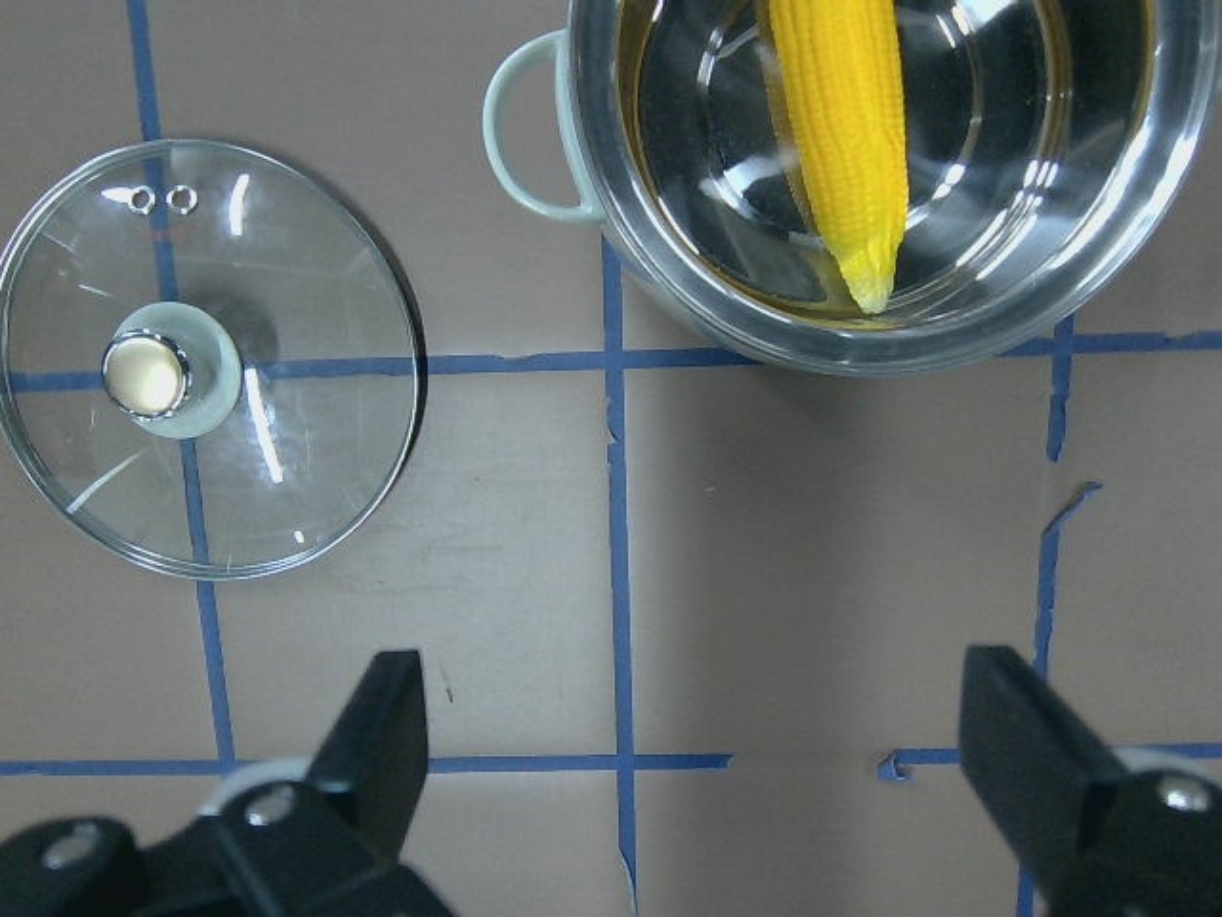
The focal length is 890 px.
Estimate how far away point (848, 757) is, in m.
0.52
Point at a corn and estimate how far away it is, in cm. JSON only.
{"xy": [842, 134], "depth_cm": 37.1}
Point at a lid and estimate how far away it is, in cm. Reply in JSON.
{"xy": [210, 356], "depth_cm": 45.6}
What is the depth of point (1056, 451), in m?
0.48
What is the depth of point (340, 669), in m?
0.52
